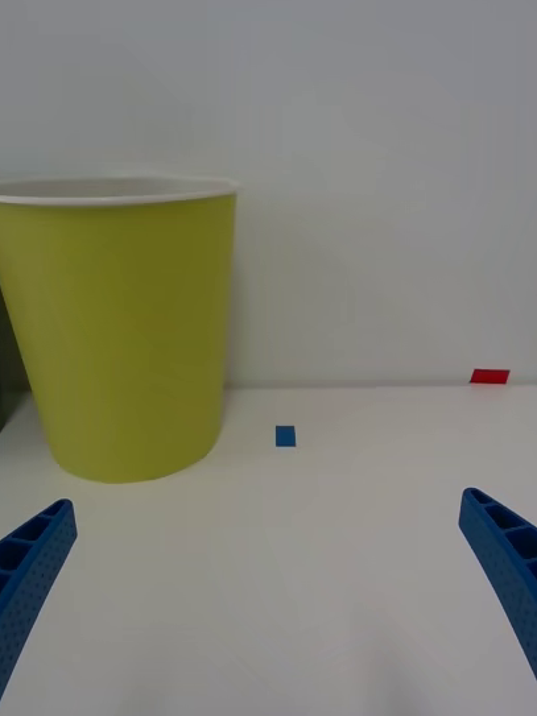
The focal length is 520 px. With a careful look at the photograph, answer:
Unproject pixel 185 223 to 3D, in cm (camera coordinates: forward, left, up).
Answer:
(34.7, 5.5, 9.0)

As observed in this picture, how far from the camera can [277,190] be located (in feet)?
1.67

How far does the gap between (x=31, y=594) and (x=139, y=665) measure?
0.20 metres

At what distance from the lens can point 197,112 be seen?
47.9 cm

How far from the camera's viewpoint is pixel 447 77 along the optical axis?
471 mm

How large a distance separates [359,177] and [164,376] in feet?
0.91

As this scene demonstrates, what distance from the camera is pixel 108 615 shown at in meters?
0.31

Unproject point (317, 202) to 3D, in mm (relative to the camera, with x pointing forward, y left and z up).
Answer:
(514, -48, 154)

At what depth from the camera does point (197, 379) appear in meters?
0.42

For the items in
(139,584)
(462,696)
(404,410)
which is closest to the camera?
(462,696)

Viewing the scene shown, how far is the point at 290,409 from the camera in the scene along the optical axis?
548 mm

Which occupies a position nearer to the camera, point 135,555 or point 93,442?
point 135,555

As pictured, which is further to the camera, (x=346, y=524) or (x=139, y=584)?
(x=346, y=524)

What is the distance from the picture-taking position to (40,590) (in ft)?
0.38

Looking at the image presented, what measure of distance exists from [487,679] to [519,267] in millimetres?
412

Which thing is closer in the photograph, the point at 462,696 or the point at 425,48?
the point at 462,696

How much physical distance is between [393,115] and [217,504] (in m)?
0.38

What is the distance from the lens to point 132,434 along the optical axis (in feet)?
1.33

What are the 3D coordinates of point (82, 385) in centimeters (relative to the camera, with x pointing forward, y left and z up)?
(38.4, 13.8, -2.1)

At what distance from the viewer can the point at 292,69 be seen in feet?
1.53

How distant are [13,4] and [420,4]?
350mm

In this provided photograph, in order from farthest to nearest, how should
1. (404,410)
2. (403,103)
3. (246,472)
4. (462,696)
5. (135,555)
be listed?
(404,410) > (403,103) > (246,472) > (135,555) > (462,696)

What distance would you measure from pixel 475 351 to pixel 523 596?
1.718 feet
